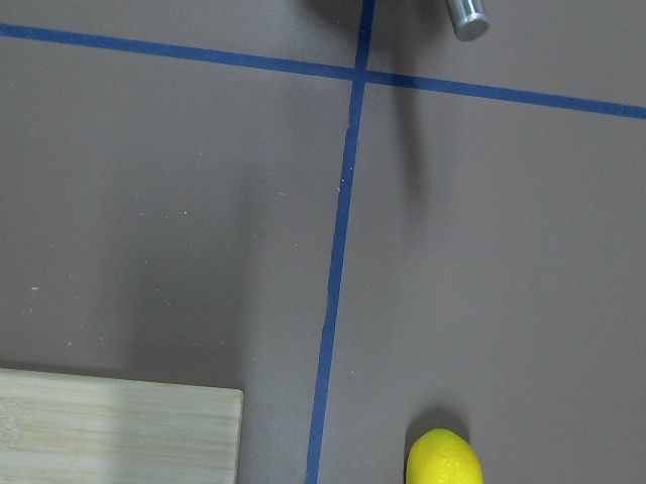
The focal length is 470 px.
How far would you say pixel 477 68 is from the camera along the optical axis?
0.388 metres

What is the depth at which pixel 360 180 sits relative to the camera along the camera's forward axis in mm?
380

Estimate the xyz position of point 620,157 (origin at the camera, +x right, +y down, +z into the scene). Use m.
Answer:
(0.248, -0.069, 0.390)

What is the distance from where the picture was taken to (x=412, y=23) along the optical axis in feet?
1.272

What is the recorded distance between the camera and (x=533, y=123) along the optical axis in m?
0.388

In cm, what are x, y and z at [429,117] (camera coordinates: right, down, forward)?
(8.7, -10.2, 38.5)

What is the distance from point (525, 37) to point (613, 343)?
10.40 inches

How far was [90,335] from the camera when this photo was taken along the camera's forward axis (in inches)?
14.42

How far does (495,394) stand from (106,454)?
0.999ft

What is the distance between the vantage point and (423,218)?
14.99 inches

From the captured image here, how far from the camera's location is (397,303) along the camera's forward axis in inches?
14.83

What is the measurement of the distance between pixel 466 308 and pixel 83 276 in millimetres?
307

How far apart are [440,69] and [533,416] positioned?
295 millimetres

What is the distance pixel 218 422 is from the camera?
35.5 centimetres

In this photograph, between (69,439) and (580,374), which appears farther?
(580,374)

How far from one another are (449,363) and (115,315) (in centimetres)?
26.9

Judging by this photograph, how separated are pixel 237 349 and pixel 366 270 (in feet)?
0.395

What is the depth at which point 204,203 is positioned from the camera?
0.374 metres

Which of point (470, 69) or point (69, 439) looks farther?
point (470, 69)

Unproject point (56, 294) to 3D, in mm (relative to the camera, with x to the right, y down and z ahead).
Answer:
(-211, 43, 367)

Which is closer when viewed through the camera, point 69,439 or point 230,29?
point 69,439
